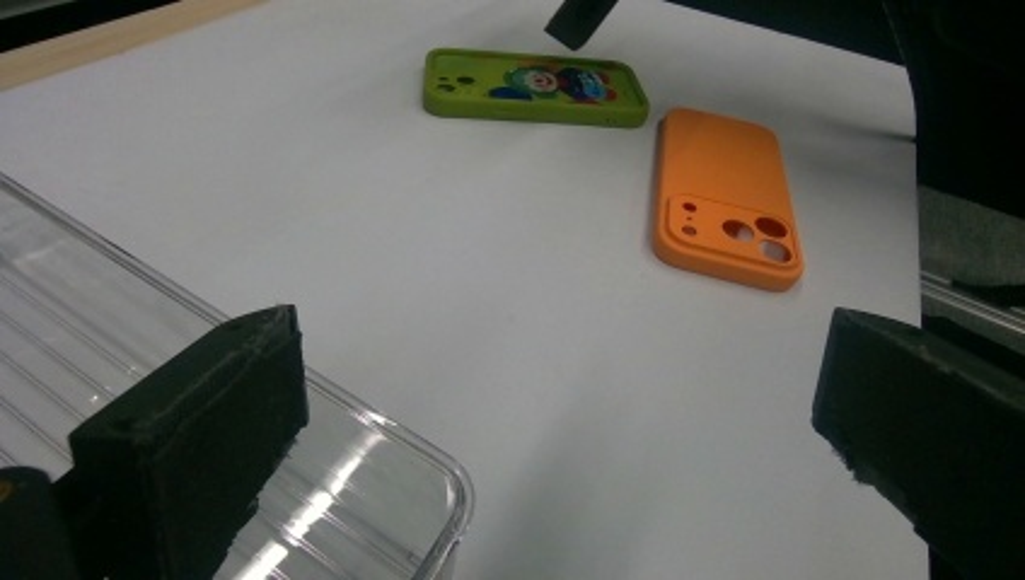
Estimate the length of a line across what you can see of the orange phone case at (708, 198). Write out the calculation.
True size ≈ 7.8 cm
Edge pixels: (652, 193), (792, 206)
Size in the image = √((792 - 652)² + (206 - 193)²) = 141 px
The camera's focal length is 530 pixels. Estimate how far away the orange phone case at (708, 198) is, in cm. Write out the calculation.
Depth = focal length × true size / size in the image = 530 × 7.8 / 141 = 29.3 cm
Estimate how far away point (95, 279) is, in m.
0.218
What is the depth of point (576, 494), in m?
0.179
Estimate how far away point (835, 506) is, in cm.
18.7
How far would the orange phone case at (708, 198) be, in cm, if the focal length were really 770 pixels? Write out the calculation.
Depth = focal length × true size / size in the image = 770 × 7.8 / 141 = 42.6 cm
